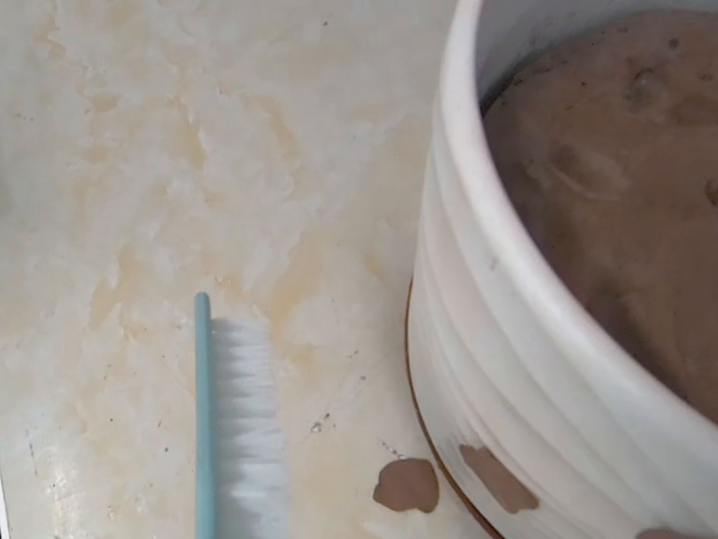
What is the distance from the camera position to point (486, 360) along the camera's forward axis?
159 millimetres

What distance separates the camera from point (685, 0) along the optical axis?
0.237 m

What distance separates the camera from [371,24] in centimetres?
39.1

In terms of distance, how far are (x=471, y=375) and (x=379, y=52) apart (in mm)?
255

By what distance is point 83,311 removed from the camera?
0.313 m

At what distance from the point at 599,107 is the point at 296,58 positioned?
8.37 inches

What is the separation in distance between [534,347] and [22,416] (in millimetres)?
260

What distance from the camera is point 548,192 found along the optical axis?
202mm

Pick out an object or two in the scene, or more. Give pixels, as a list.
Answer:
- teal brush (252, 449)

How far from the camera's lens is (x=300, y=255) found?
1.074 ft

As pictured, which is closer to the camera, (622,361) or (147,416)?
(622,361)

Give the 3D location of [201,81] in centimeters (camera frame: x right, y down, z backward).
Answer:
(-9.8, -10.7, -37.8)

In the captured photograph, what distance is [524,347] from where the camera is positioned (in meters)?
0.142

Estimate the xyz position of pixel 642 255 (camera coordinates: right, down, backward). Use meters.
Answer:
(0.071, -0.003, -0.192)

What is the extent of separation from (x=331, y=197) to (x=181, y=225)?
82mm

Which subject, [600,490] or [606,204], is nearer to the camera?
[600,490]

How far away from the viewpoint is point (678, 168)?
0.669 ft

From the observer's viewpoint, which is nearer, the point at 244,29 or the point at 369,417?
the point at 369,417
